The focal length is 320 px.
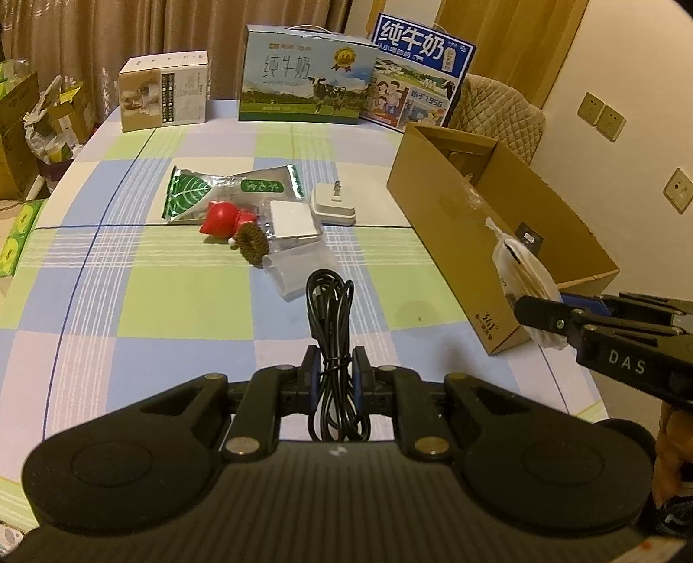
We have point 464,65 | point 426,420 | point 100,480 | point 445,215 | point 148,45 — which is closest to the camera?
point 100,480

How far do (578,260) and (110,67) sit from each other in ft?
5.906

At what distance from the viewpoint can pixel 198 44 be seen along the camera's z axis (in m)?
1.075

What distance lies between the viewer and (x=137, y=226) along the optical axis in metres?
0.366

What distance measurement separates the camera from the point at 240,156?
513mm

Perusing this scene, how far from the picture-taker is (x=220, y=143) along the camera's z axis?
527 mm

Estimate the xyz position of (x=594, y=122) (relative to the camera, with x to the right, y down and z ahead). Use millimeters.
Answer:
(764, -466, 662)

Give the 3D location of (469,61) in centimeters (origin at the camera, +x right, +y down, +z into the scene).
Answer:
(28.1, -46.9, 55.0)

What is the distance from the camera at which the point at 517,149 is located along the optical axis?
88.3cm

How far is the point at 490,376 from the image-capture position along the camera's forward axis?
0.340m

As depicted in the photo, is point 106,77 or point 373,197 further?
point 106,77

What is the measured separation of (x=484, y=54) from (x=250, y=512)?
100.0cm

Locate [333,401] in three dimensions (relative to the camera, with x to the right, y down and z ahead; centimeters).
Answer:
(-0.3, 5.5, 13.7)

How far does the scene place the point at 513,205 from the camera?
0.523m

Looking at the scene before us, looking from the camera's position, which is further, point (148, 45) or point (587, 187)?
point (148, 45)

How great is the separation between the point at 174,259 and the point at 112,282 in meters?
0.082

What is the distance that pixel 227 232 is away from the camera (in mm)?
373

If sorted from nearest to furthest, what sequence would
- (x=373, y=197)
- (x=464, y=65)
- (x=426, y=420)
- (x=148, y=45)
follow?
(x=426, y=420)
(x=373, y=197)
(x=464, y=65)
(x=148, y=45)

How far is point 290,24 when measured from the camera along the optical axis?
111.7 cm

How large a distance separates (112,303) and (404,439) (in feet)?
1.137

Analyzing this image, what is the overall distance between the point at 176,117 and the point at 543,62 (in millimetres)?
1045

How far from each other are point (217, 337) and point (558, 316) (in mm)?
287

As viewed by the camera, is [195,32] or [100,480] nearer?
[100,480]
